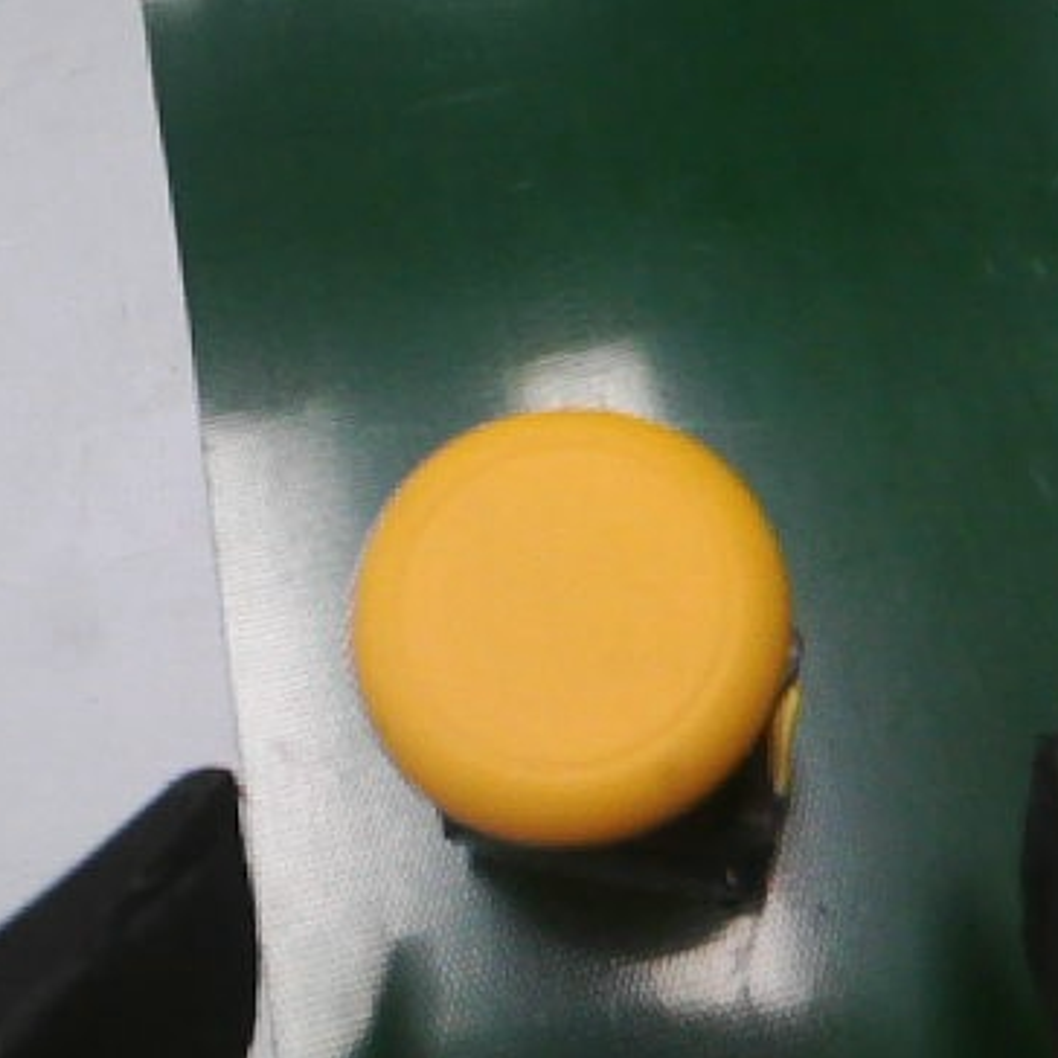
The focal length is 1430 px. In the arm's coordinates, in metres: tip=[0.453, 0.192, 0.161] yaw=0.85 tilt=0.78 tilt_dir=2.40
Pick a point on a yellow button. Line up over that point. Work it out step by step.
Yellow button: pixel (571, 629)
Spot straight below the gripper: (651, 951)
Offset right in the picture ≈ -0.007 m
Offset up in the picture ≈ 0.019 m
Picture right, in the arm's axes = (cos(yaw), sin(yaw)) = (cos(0.85), sin(0.85)) = (0.660, 0.751)
Picture up, in the arm's axes = (-sin(yaw), cos(yaw)) = (-0.751, 0.660)
Move = offset right * picture right + offset up * picture up = -0.007 * (0.660, 0.751) + 0.019 * (-0.751, 0.660) = (-0.019, 0.007) m
Goal = tip + move = (0.453, 0.192) + (-0.019, 0.007) = (0.434, 0.199) m
Distance to move = sqrt((-0.019)^2 + 0.007^2) = 0.02025 m
Lined up before the move (within 0.02 m)? 0.02025 >= 0.02, so no
